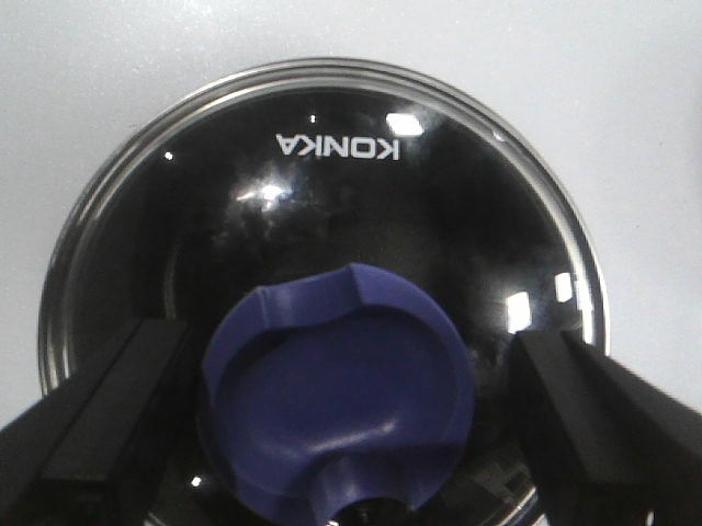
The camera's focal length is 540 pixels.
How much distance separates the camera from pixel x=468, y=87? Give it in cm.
The depth is 24.7 cm.
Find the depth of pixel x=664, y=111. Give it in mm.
That's 252 mm.
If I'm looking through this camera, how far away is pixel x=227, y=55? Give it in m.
Its depth is about 0.241 m.
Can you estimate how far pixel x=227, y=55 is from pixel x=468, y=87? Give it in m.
Somewhere around 0.110 m.
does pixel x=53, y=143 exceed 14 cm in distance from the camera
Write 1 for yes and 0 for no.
1
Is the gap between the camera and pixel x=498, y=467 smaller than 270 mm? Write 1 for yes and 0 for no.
1
